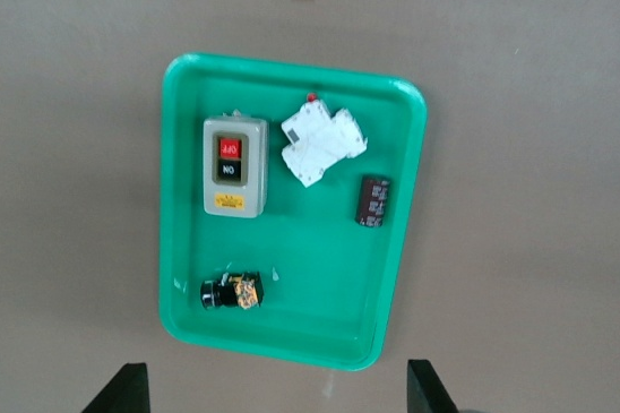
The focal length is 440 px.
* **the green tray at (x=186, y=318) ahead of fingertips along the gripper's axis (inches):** 14.1
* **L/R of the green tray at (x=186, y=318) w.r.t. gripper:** left
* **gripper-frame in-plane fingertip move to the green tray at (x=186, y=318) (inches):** 5.4 left, 4.3 down
